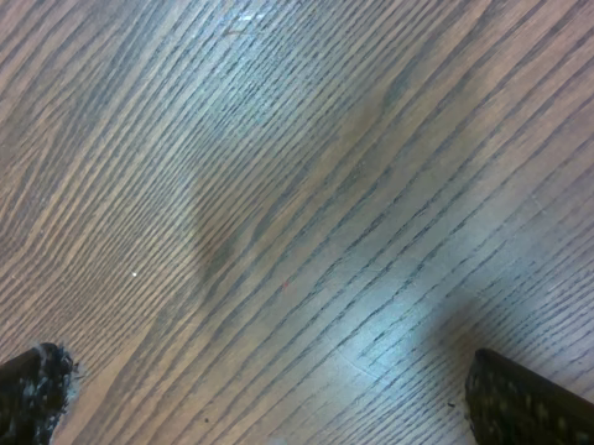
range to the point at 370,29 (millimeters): 161
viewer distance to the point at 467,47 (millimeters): 162
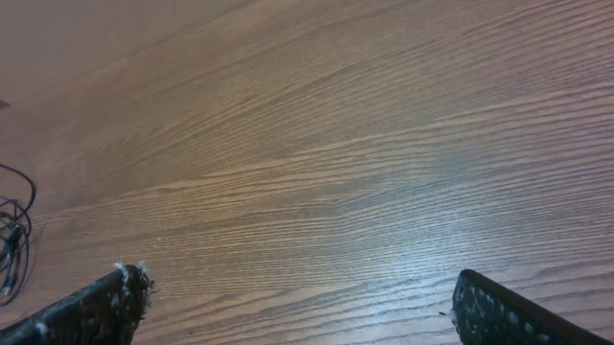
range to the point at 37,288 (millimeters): 477
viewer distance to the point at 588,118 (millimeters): 285
